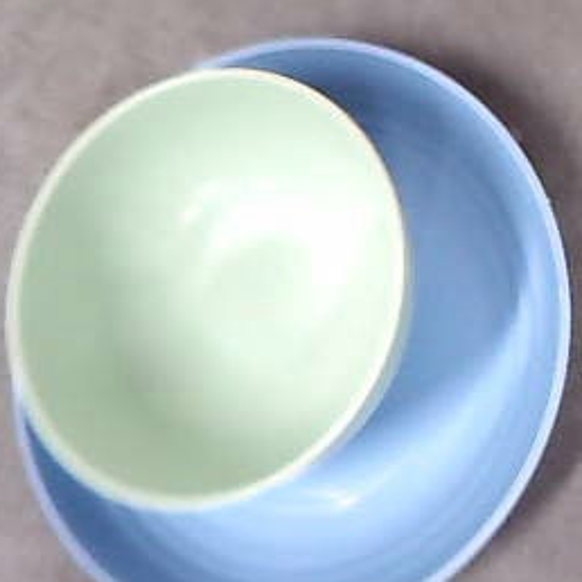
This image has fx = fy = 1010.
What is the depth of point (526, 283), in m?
0.318
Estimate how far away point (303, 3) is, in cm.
38.1
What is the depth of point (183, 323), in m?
0.358
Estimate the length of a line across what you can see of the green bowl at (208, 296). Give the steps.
True span ≈ 13.3 cm
Edges: (208, 71), (208, 506)
Span in pixels = 506 − 71 = 435 px
